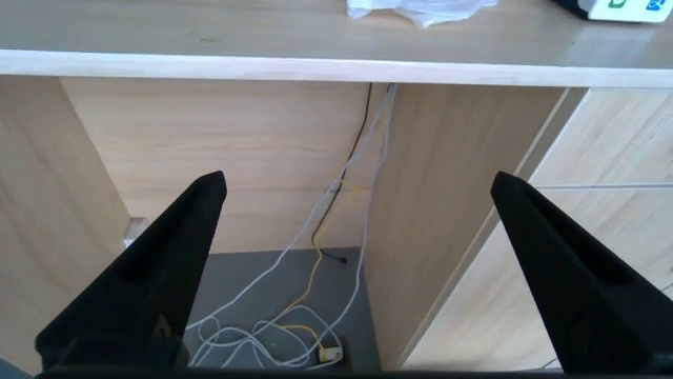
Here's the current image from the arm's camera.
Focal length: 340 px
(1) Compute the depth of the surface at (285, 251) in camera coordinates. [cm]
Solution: It's 125.5 centimeters away.
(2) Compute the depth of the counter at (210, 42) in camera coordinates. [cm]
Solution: It's 27.1 centimeters away.
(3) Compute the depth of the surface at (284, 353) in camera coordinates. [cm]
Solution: It's 104.8 centimeters away.
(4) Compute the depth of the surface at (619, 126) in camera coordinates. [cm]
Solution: It's 36.0 centimeters away.
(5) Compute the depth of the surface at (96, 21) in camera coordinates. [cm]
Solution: It's 28.4 centimeters away.
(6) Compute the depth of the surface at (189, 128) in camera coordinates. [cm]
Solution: It's 85.6 centimeters away.
